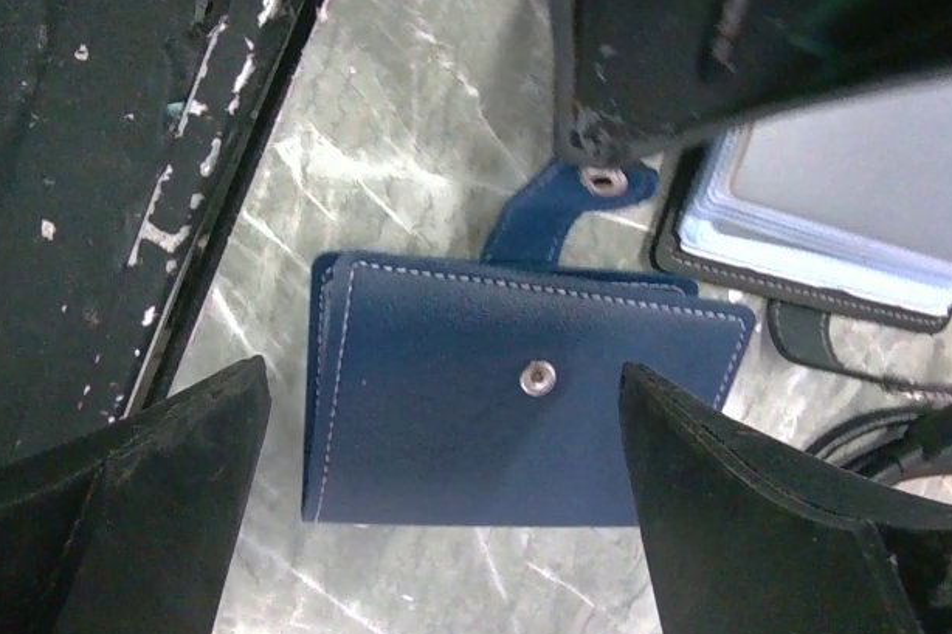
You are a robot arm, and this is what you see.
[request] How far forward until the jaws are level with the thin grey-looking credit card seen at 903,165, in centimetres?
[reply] That'd be 5.6cm.
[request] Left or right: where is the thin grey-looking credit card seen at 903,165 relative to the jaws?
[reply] That's right.
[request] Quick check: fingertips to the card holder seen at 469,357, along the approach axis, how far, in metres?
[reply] 0.010m more.
